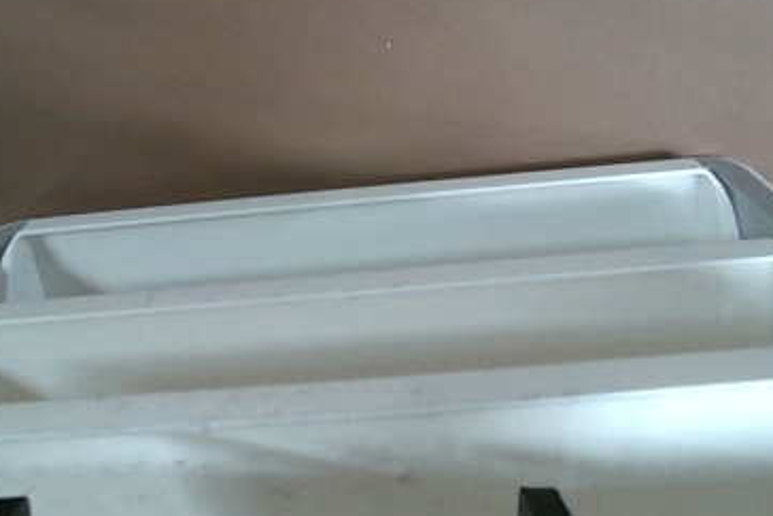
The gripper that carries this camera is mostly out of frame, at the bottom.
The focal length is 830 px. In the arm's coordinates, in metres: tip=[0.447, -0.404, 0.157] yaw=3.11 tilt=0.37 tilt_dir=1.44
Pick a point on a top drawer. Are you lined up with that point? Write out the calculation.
Top drawer: pixel (347, 423)
Where the gripper would land: (282, 483)
Gap right in the image ≈ 0.014 m
Gap up in the image ≈ 0.015 m
Image right, in the arm's axes = (cos(yaw), sin(yaw)) = (cos(3.11), sin(3.11)) = (-1.000, 0.032)
Image up, in the arm's axes = (-sin(yaw), cos(yaw)) = (-0.032, -1.000)
Move = gap right * image right + gap up * image up = 0.014 * (-1.000, 0.032) + 0.015 * (-0.032, -1.000) = (-0.014, -0.015) m
Goal = tip + move = (0.447, -0.404) + (-0.014, -0.015) = (0.433, -0.419) m
Length of the move = sqrt((-0.014)^2 + (-0.015)^2) = 0.021 m
Lined up (within 0.02 m)? 0.021 >= 0.02, so no
